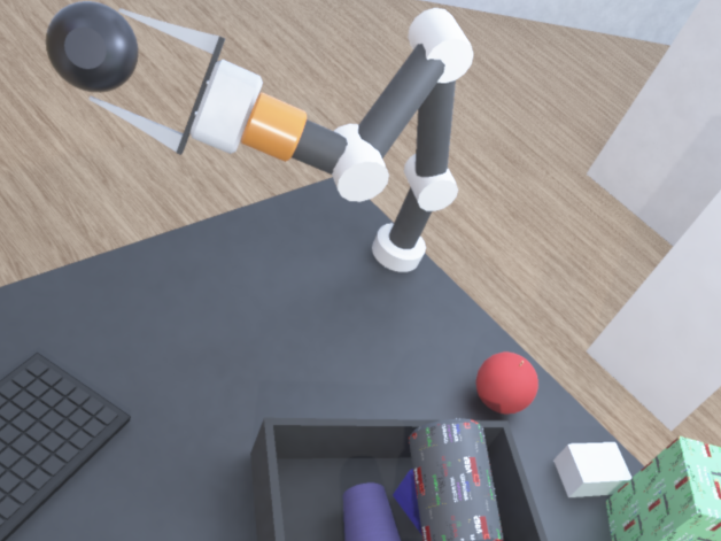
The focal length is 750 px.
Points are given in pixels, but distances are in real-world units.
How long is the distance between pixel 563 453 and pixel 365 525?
323mm

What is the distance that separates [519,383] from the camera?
0.952 m

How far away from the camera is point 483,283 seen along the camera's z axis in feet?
7.789

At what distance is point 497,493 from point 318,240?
0.457m

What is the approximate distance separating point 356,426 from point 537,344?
152.9cm

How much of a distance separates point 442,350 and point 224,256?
1.091ft

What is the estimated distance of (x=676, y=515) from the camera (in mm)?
803

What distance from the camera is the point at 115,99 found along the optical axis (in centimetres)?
244.6

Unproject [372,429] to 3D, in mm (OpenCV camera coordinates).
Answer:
(14, 179, 837)

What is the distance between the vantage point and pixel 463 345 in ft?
3.507

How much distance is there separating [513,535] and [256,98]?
0.566 metres

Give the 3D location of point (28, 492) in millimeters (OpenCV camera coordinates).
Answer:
(-322, 215, 731)

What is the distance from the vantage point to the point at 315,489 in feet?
2.749

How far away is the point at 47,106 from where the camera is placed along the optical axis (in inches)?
91.50

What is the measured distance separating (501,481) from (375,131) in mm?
437

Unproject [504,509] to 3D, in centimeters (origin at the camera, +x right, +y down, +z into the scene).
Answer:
(17.1, 28.3, 86.9)

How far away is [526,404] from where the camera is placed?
966 mm

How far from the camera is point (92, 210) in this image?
208.4 cm
